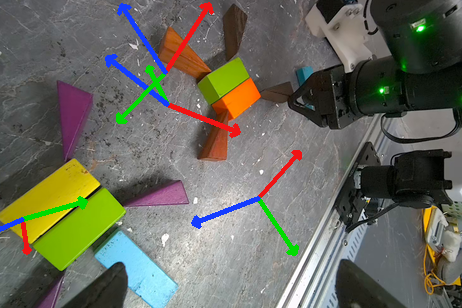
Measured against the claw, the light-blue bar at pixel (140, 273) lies left.
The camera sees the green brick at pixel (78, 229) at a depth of 171 millimetres.
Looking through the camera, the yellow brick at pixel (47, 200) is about 162 millimetres away.
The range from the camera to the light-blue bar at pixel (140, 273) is 205 millimetres.
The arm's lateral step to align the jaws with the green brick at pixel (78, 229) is 124 millimetres left.
